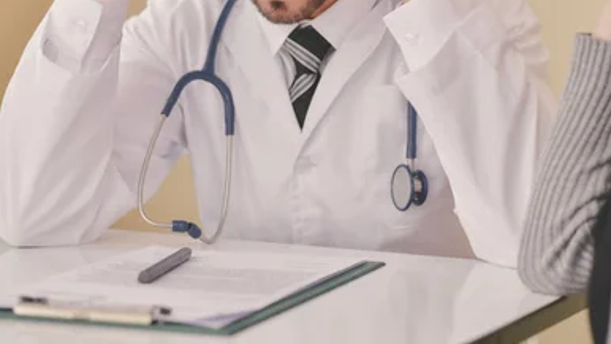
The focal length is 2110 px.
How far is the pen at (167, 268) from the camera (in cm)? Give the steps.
Opposite edges: (137, 282), (192, 251)
Physical size across the view ≈ 5.4 cm
Size in the image = sqrt((192 - 137)^2 + (282 - 251)^2) = 63 px
Depth = focal length * physical size / size in the image = 2110 * 5.4 / 63 = 180.9 cm
